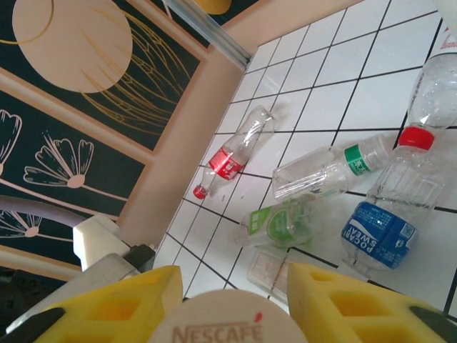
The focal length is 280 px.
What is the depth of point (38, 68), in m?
0.631
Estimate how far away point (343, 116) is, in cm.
46.0
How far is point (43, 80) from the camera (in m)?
0.638
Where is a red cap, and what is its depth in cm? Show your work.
Location: (415, 136)
Edge pixels: (415, 146), (418, 127)
Apparent span = √((418 − 415)² + (146 − 127)²) = 19 px
True span ≈ 2.1 cm
Distance = focal length × true span / apparent span = 280 × 2.1 / 19 = 30.9 cm
